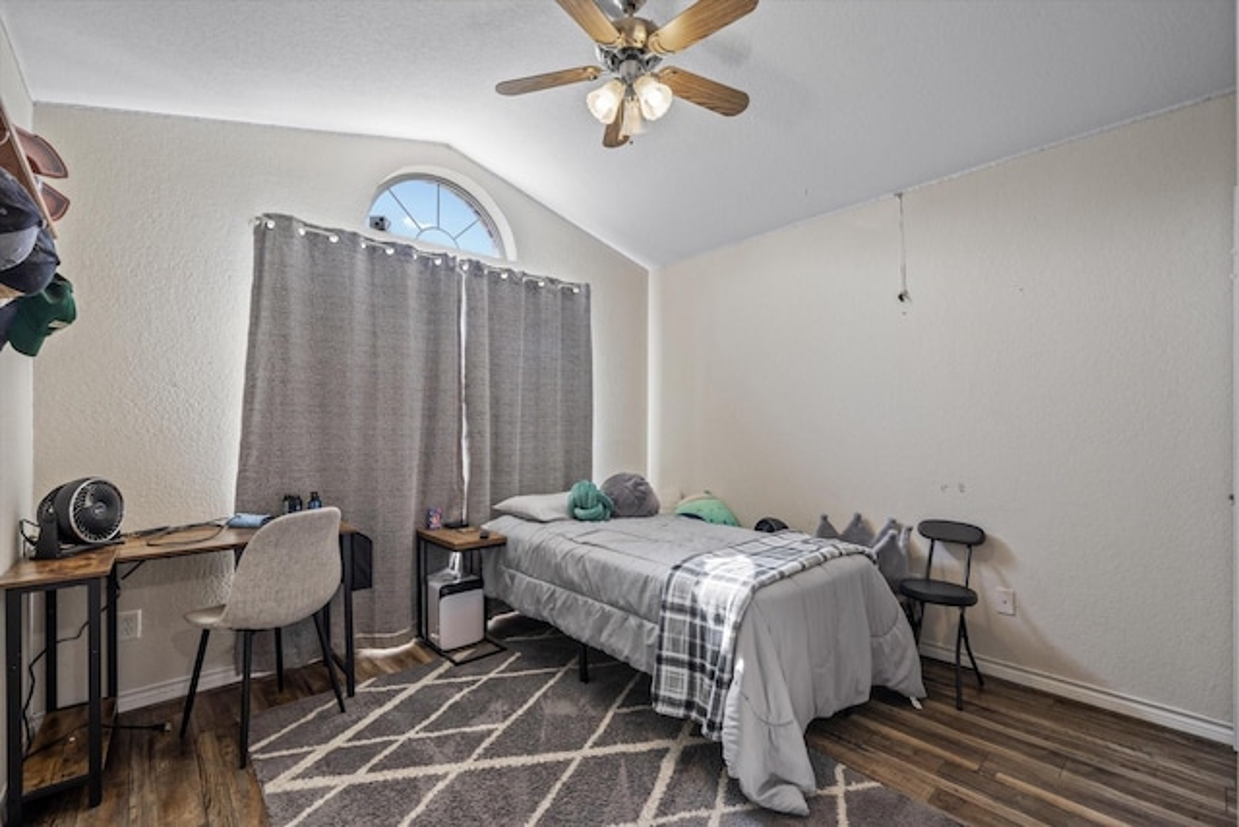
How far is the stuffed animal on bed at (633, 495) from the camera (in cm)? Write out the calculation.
Endpoints: (604, 494), (656, 494)
True size ≈ 32.5 cm
Size in the image = 656 − 604 = 52 px
Focal length ≈ 570 px
Distance = focal length × true size / size in the image = 570 × 32.5 / 52 = 356.2 cm
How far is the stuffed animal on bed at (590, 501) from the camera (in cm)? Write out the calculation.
Endpoints: (567, 505), (613, 505)
True size ≈ 27.9 cm
Size in the image = 613 − 567 = 46 px
Distance = focal length × true size / size in the image = 570 × 27.9 / 46 = 345.7 cm
